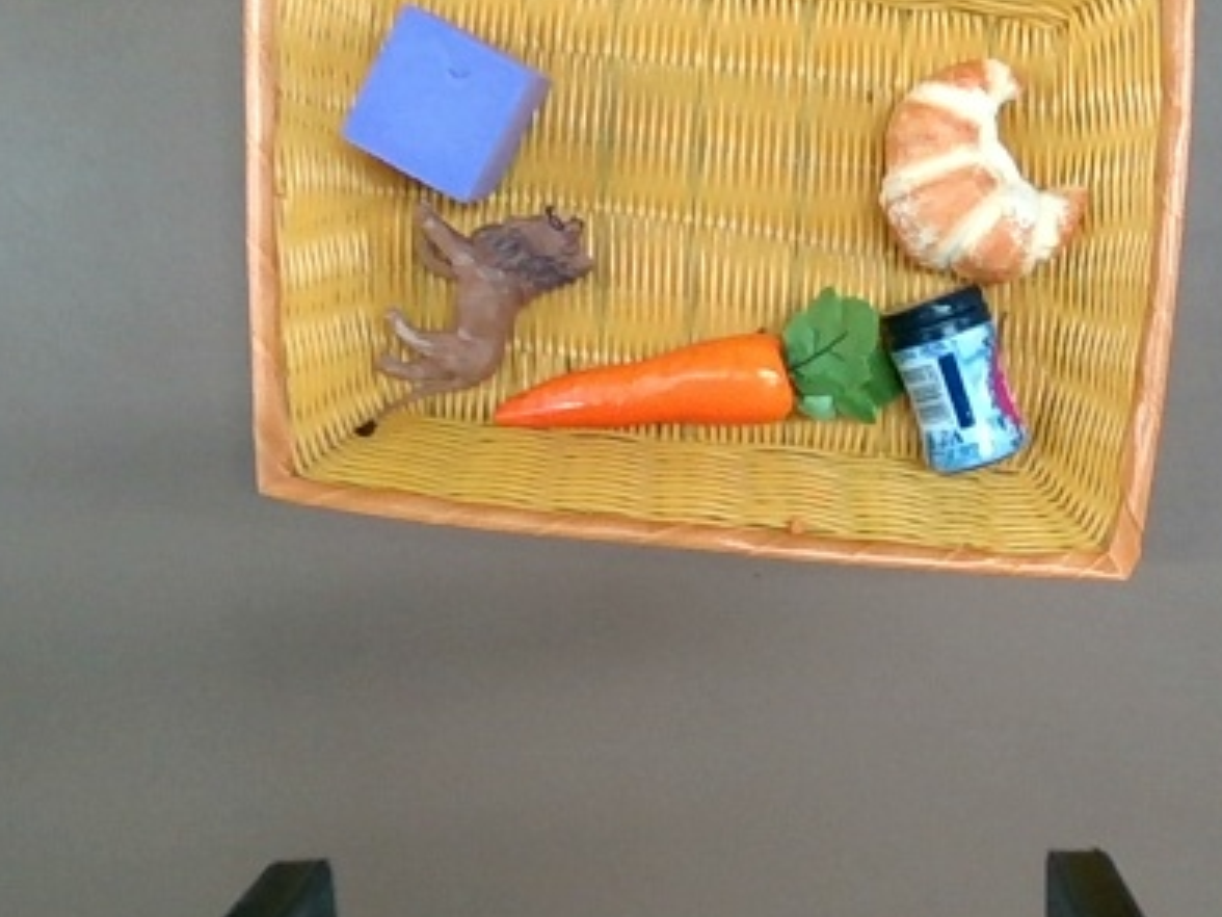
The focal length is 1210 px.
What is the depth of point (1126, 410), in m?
0.543
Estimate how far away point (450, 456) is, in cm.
55.6
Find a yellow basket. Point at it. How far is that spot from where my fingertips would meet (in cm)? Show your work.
Where the fingertips would meet: at (697, 871), depth ≈ 16.4 cm
Yellow basket: at (709, 198), depth ≈ 57.2 cm
Ahead = object depth - fingertip depth = 57.2 - 16.4 = 40.8 cm
Right of the fingertips ≈ -2.1 cm
Down from the fingertips ≈ -17.1 cm
Straight-line distance = √(ahead² + right² + down²) = √(40.8² + (-2.1)² + (-17.1)²) = 44.3 cm
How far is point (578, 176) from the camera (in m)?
0.569
